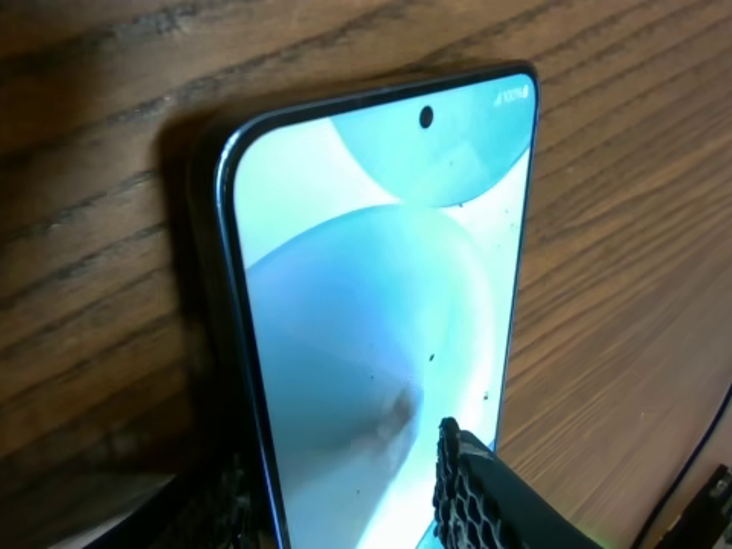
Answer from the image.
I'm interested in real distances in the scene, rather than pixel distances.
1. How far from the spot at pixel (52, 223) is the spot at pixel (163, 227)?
~1.4 cm.
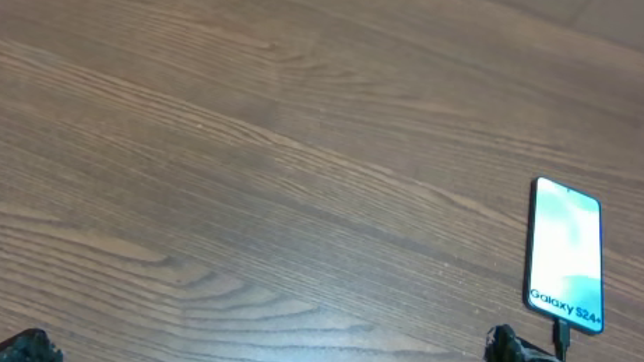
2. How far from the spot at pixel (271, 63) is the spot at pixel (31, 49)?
~25.3 cm.
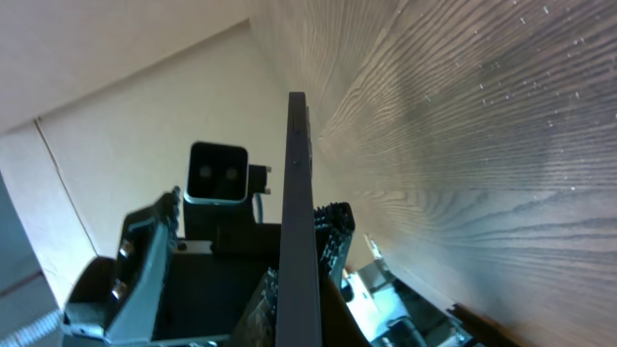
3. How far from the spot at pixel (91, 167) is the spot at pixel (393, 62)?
~90.4 cm.
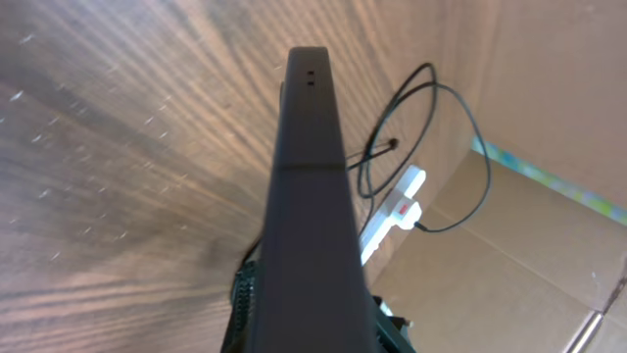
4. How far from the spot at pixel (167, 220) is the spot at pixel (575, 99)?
~67.7 cm.
